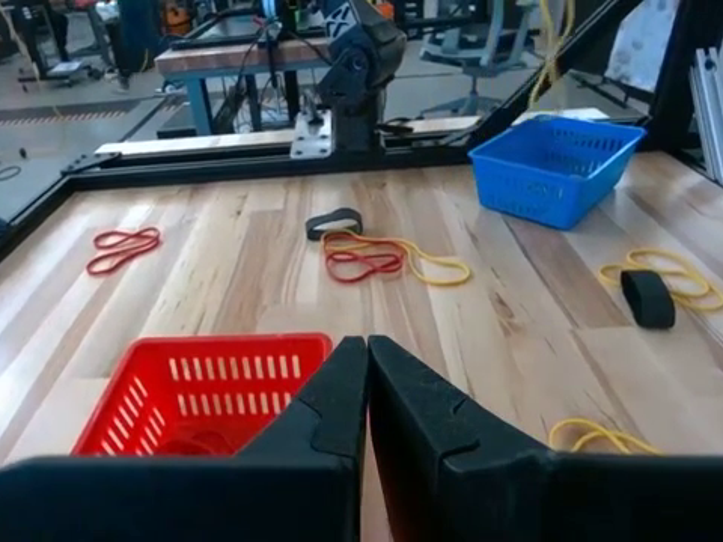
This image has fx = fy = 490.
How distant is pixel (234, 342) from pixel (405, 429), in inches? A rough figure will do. 8 in.
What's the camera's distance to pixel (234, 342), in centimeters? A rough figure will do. 26 cm.
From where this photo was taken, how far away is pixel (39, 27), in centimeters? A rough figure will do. 494 cm.
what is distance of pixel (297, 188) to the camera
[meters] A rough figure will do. 0.57 m.
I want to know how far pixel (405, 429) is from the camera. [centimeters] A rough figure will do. 7 cm.
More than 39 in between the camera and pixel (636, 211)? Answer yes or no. No.
